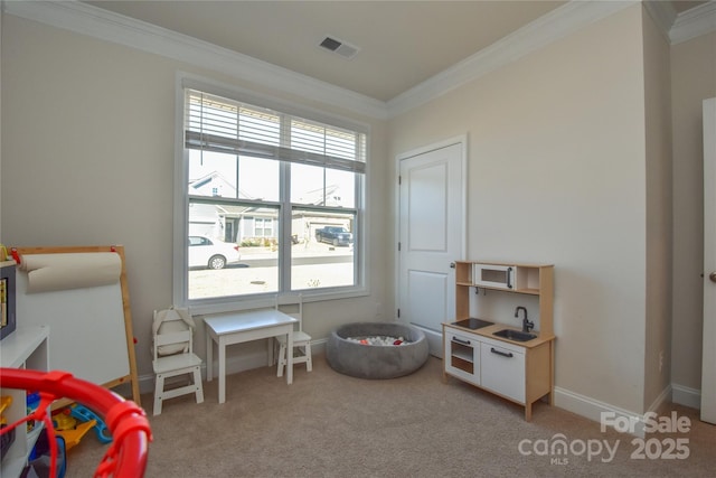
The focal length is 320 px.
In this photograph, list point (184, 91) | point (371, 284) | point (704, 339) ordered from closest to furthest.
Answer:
point (704, 339) < point (184, 91) < point (371, 284)

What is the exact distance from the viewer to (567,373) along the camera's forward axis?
7.63 feet

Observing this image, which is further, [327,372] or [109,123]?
[327,372]

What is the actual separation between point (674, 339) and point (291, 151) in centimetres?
355

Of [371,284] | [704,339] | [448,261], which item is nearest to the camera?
[704,339]

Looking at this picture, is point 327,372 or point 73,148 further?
point 327,372

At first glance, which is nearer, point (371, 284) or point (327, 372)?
point (327, 372)

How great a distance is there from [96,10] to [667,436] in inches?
186

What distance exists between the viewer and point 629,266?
2.07 metres

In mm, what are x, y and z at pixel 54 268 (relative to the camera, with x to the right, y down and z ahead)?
(-1853, 177, 1976)

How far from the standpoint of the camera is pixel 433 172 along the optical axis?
133 inches

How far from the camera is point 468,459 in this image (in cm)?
180

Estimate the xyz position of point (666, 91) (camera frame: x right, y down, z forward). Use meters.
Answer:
(2.22, -1.06, 2.33)

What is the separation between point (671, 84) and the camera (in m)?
2.40

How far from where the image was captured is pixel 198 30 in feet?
8.44

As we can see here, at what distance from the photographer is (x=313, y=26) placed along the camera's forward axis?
2506 millimetres

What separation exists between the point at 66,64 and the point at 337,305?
9.84ft

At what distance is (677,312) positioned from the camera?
2.39 m

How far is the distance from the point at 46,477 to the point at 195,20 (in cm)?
292

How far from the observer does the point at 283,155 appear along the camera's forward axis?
3242mm

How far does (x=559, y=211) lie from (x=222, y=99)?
2.94m

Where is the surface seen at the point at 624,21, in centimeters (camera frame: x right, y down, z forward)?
(173, -140, 209)

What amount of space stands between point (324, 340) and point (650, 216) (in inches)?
114
